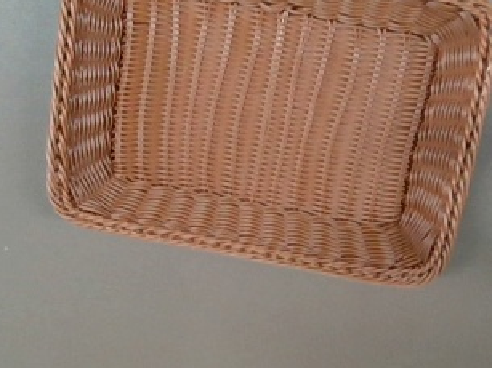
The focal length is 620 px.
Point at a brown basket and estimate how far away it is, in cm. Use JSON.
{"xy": [265, 106], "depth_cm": 55.6}
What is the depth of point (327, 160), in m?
0.56
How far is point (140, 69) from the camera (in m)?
0.55
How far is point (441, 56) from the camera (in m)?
0.53
